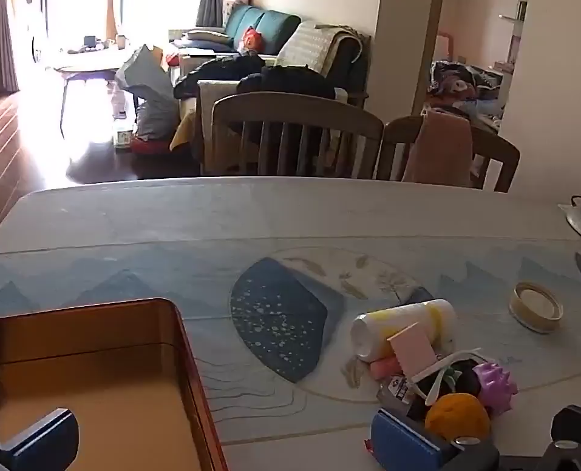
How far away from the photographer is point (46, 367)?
342 mm

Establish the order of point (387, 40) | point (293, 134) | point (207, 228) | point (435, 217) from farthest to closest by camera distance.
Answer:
point (387, 40) > point (293, 134) > point (435, 217) > point (207, 228)

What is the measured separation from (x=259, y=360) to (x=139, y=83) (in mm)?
2293

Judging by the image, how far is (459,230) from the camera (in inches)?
27.35

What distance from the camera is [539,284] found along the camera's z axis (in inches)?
23.65

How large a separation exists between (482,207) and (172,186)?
54.9cm

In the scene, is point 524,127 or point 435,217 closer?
point 435,217

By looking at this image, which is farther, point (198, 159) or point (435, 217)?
point (198, 159)

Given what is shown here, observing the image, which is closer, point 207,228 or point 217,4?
point 207,228

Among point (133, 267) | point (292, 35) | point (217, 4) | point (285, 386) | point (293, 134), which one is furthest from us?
point (217, 4)

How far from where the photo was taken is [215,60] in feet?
7.805

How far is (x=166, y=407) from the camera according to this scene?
0.336 m

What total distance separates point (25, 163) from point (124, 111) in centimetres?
75.3

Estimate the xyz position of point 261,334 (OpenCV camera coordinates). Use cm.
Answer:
(-2.7, 9.5, 43.0)

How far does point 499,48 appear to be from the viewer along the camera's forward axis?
354.7 centimetres

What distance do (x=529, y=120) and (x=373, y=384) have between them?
3.873 ft

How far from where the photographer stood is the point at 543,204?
35.21 inches

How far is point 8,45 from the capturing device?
3.622 m

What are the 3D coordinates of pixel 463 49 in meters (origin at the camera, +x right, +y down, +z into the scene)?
(1.960, -2.113, 4.537)

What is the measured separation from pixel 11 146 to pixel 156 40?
209.5cm

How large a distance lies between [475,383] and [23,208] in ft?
2.017

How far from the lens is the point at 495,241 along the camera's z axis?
2.258 feet

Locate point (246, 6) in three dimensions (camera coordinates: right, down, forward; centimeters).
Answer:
(-33.9, -220.5, 395.1)
